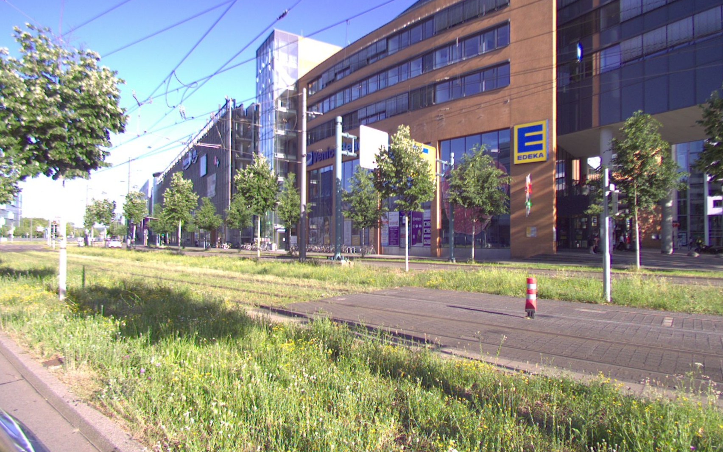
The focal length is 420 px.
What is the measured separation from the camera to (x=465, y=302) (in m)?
11.1

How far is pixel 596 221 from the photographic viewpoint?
115ft

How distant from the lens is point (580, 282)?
13586mm

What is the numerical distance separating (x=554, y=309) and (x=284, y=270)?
40.4ft

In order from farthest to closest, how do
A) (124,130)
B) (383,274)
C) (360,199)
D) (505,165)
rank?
(505,165) > (360,199) > (383,274) > (124,130)

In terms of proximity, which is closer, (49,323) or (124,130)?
(49,323)

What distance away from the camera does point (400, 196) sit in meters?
17.8

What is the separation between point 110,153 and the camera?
387 inches

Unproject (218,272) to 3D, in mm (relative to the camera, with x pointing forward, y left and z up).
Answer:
(21930, 7402, -2321)

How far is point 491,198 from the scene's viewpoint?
28238mm

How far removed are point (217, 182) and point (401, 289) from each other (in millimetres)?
68987

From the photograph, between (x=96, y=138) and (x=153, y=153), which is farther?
(x=153, y=153)

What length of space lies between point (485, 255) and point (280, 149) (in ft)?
119

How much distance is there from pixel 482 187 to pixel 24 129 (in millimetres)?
24533

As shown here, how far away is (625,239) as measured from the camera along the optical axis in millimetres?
36964

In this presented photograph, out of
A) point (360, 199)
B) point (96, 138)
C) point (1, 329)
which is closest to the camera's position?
point (1, 329)

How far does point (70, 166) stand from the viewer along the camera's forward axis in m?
8.83

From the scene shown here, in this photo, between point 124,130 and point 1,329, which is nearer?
point 1,329

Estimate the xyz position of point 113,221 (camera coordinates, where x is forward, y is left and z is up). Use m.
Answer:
(48.89, 28.64, 0.51)

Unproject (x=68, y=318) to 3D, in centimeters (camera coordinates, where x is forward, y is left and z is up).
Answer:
(681, 474, -146)

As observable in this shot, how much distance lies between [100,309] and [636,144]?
23.9m

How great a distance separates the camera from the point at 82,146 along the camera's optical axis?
28.3ft

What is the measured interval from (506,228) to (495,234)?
1.16m
